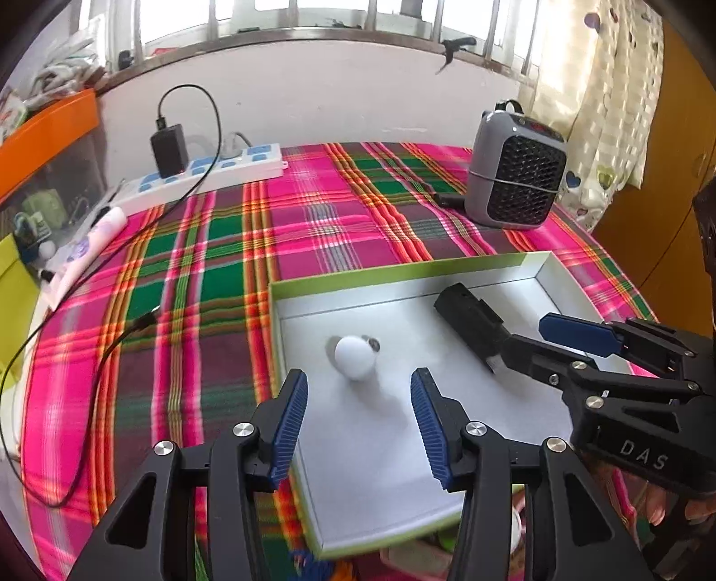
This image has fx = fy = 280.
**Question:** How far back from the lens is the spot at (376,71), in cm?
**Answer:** About 40 centimetres

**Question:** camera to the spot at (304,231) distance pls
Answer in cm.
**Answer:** About 25 centimetres

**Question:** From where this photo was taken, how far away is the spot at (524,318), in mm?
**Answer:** About 201 millimetres

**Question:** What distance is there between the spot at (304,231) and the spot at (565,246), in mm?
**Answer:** About 326 millimetres

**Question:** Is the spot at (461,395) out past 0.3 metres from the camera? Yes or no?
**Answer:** No

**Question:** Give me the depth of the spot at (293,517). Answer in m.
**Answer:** About 0.10 metres

